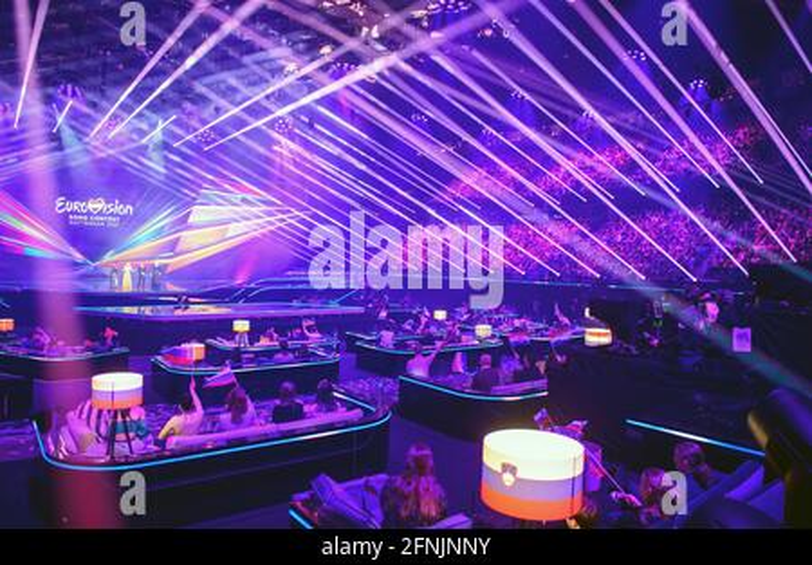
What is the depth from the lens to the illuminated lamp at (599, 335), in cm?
723.8
